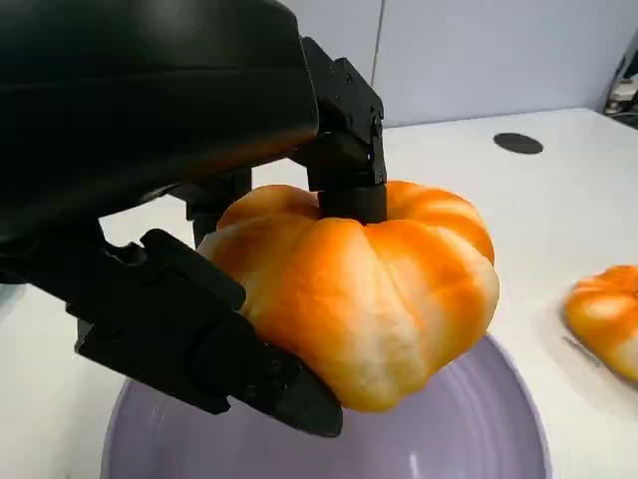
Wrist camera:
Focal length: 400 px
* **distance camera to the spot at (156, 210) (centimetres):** 34.4
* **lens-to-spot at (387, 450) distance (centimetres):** 19.4
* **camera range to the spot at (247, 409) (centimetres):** 20.7
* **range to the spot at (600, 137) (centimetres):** 49.9
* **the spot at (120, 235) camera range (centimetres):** 31.7
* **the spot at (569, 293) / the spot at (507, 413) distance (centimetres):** 13.2
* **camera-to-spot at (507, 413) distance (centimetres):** 19.8
